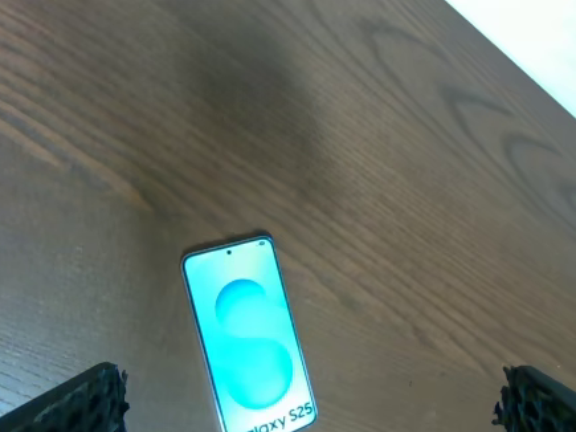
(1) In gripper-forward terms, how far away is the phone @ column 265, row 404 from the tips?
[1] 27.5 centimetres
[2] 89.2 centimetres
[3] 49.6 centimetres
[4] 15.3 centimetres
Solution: [4] 15.3 centimetres
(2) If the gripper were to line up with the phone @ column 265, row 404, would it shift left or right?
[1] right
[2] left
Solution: [2] left
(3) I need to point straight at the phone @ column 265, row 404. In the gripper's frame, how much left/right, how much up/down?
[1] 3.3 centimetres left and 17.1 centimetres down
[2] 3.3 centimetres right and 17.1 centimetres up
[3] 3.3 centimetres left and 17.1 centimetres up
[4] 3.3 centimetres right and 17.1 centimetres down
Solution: [1] 3.3 centimetres left and 17.1 centimetres down
